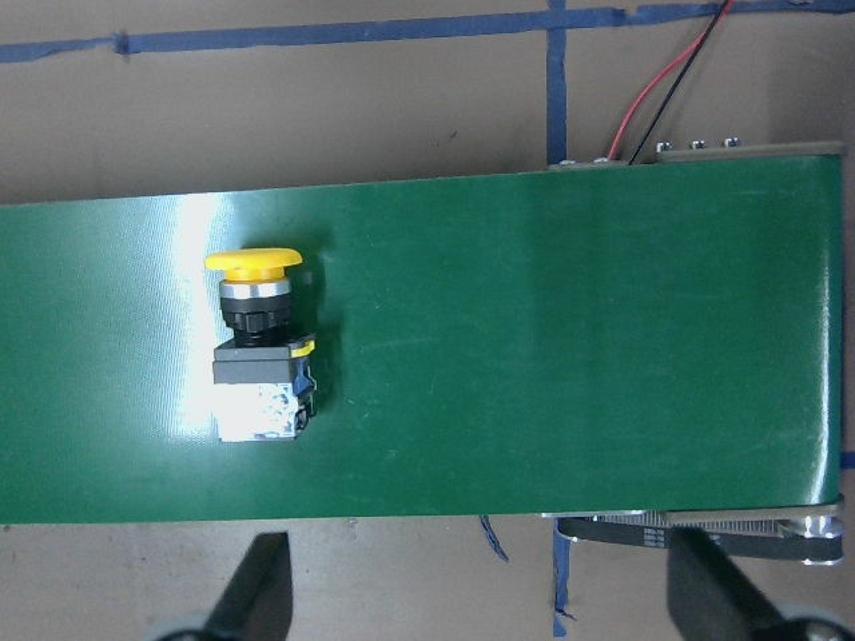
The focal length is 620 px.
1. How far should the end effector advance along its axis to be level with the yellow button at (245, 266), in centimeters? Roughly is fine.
Approximately 10 cm
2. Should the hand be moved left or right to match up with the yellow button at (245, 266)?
Left
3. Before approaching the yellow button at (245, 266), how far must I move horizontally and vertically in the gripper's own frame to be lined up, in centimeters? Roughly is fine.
Left by 9 cm and up by 7 cm
